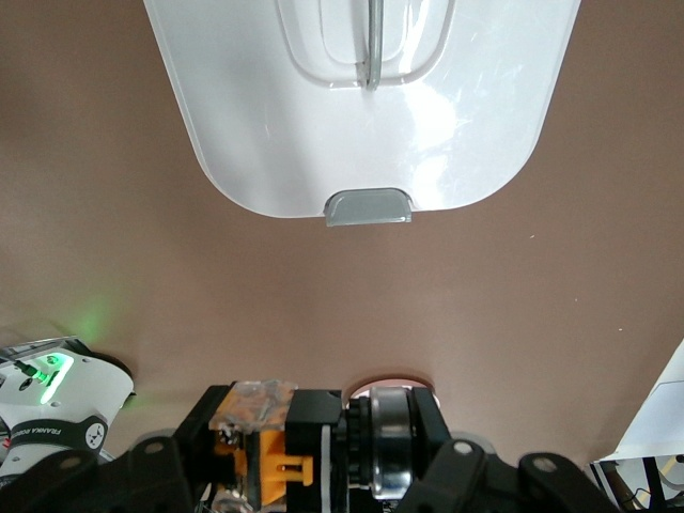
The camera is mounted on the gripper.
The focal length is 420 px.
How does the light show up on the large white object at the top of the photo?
It leaves bright, shiny reflections on the glossy surface.

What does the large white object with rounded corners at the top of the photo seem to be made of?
glossy plastic

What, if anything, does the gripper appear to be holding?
nothing visible

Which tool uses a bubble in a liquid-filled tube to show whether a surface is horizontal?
a spirit level

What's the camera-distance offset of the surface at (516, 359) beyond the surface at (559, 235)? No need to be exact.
Approximately 189mm.

